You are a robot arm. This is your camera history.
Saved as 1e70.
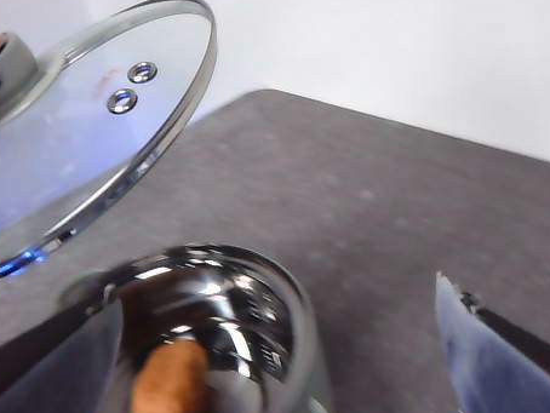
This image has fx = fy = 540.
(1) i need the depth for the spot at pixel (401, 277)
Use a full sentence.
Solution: The spot at pixel (401, 277) has a depth from the camera of 63.8 cm.
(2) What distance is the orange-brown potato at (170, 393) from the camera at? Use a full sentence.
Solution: The orange-brown potato at (170, 393) appears at a camera distance of 44.1 cm.
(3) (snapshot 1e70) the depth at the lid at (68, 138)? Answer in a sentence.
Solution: The distance between the camera and the lid at (68, 138) comes out to 28.2 cm.
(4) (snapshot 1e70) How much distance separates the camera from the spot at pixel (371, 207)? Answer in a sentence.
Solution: The distance between the camera and the spot at pixel (371, 207) comes out to 75.3 cm.
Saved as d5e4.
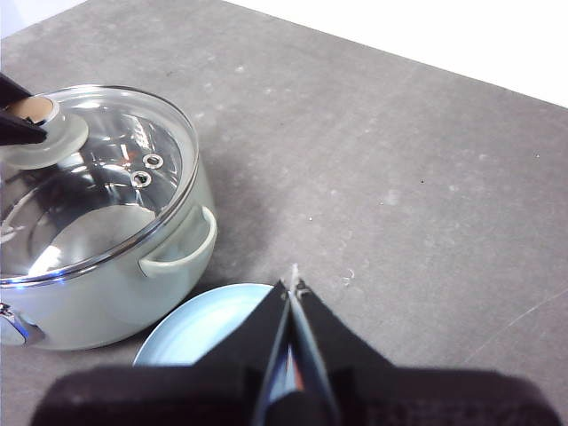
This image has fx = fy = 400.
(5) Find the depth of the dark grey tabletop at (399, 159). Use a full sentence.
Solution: From the viewpoint of this photo, the dark grey tabletop at (399, 159) is 56.3 cm away.
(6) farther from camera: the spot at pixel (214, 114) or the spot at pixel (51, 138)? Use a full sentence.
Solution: Comparing the spot at pixel (214, 114) with the spot at pixel (51, 138), the object at greater depth is the spot at pixel (214, 114).
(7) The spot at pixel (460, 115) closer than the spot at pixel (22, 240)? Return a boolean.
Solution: false
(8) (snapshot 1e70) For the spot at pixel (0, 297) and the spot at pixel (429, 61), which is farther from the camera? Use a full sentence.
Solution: Of the spot at pixel (0, 297) and the spot at pixel (429, 61), the camera is farther from the spot at pixel (429, 61).
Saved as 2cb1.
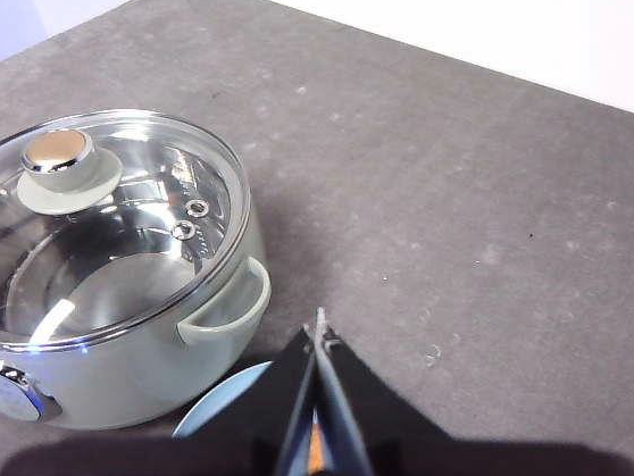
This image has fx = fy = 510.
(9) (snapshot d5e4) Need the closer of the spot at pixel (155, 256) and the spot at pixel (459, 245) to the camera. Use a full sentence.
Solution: Weighing the spot at pixel (155, 256) against the spot at pixel (459, 245) for camera distance, the nearer is the spot at pixel (155, 256).
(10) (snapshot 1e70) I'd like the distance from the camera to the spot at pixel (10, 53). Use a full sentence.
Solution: From where the picture was taken, the spot at pixel (10, 53) is about 30.7 cm away.
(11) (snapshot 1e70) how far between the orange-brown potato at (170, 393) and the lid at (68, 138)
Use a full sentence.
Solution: A straight line from the orange-brown potato at (170, 393) to the lid at (68, 138) would be 24.4 cm long.
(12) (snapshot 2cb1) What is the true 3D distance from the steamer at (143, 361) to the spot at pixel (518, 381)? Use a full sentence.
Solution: The distance of the steamer at (143, 361) from the spot at pixel (518, 381) is about 29.8 cm.
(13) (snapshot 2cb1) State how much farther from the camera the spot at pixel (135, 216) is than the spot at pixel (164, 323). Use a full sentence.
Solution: Measured from the camera, the spot at pixel (135, 216) sits behind the spot at pixel (164, 323) by 16.3 cm.
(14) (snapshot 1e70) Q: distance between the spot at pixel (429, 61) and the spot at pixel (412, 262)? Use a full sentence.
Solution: The 3D distance between the spot at pixel (429, 61) and the spot at pixel (412, 262) comes to 35.0 cm.
